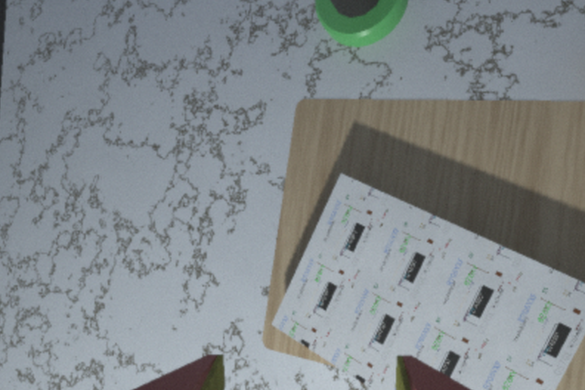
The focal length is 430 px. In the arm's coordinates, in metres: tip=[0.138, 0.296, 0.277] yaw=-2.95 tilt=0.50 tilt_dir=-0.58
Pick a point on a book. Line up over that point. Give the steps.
Book: at (433, 303)
Spot straight below the gripper: (418, 310)
Gap right in the picture ≈ 0.012 m
Gap up in the picture ≈ 0.006 m
Picture right, in the arm's axes = (cos(yaw), sin(yaw)) = (cos(-2.95), sin(-2.95)) = (-0.982, -0.190)
Picture up, in the arm's axes = (-sin(yaw), cos(yaw)) = (0.190, -0.982)
Move = gap right × picture right + gap up × picture up = 0.012 × (-0.982, -0.190) + 0.006 × (0.190, -0.982) = (-0.011, -0.008) m
Goal = tip + move = (0.138, 0.296) + (-0.011, -0.008) = (0.127, 0.288) m
Distance to move = √((-0.011)² + (-0.008)²) = 0.014 m
Already lined up (within 0.02 m)? 0.014 < 0.02, so yes
